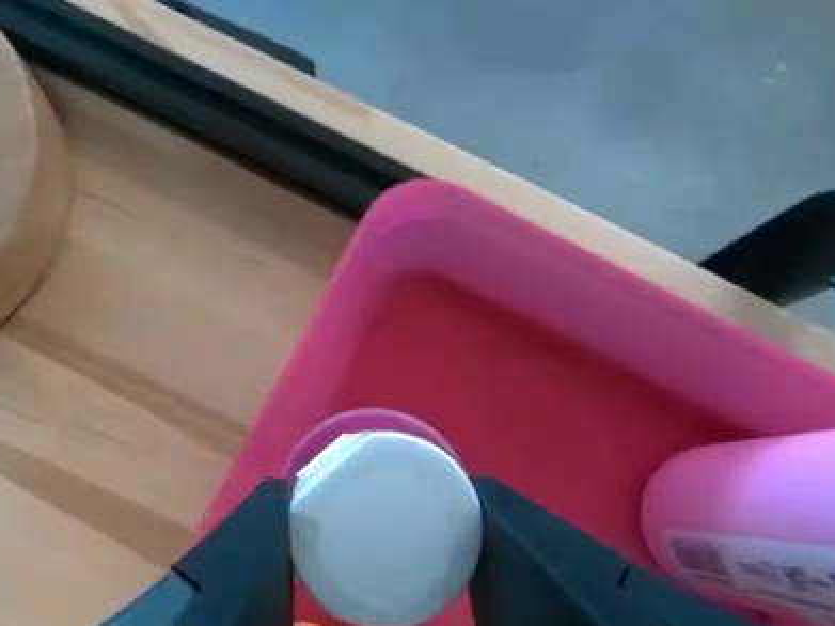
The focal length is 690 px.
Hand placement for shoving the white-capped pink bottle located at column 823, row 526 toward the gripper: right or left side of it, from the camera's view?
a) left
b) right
b
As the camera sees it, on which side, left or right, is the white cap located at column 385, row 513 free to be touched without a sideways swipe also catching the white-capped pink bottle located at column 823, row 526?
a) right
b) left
b
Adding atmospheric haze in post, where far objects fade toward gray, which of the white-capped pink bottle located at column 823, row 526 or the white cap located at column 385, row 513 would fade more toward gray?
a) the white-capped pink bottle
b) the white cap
a
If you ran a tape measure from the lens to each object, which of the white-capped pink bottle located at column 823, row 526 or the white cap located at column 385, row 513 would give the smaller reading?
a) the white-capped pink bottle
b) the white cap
b
